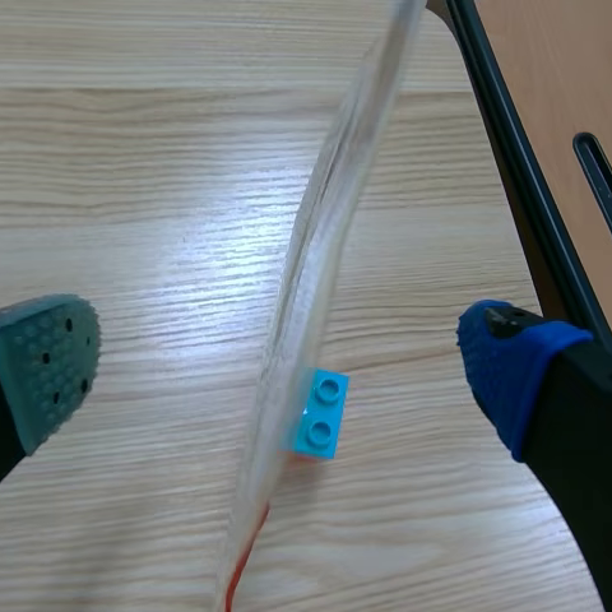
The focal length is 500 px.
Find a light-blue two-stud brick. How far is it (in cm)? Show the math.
Position in the image: (320, 416)
Endpoints: (311, 455), (328, 371)
Size in pixels = √((328 − 311)² + (455 − 371)²) = 86 px
Physical size ≈ 3.2 cm
Depth = focal length × physical size ÷ size in pixels = 500 × 3.2 ÷ 86 = 18.6 cm
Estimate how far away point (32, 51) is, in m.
0.259
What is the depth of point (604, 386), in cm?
7.7
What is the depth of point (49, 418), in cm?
10.4
